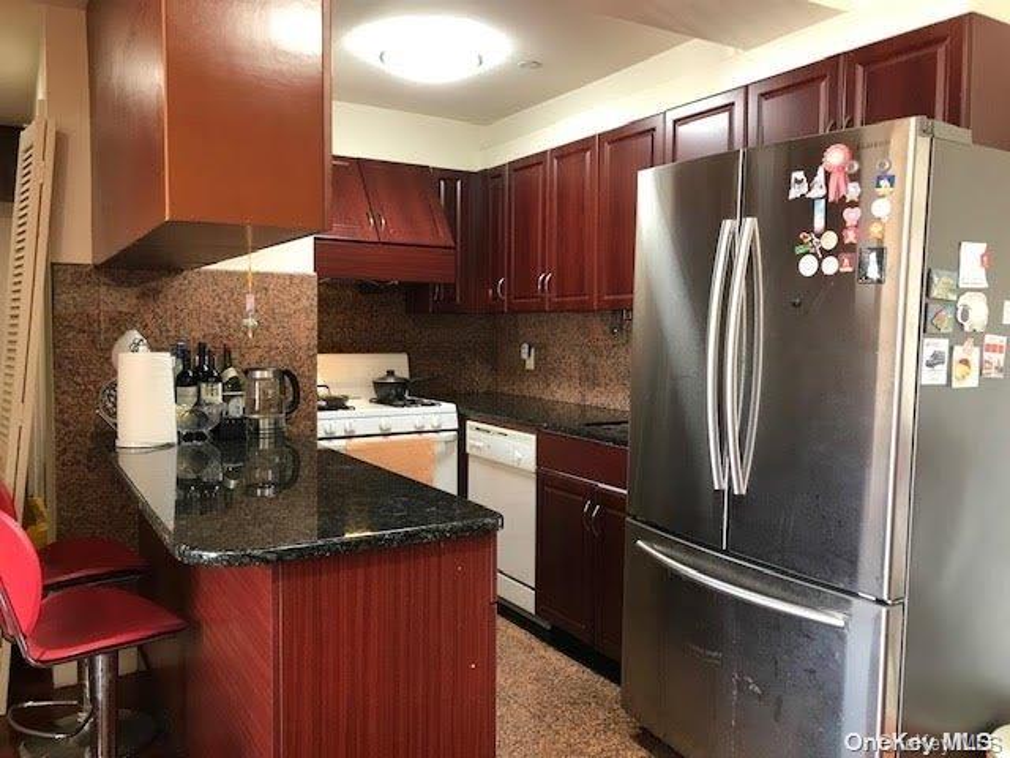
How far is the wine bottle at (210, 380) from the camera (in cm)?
272.3
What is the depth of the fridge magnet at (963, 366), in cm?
192.3
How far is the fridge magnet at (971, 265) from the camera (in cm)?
190.3
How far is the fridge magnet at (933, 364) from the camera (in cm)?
185.9
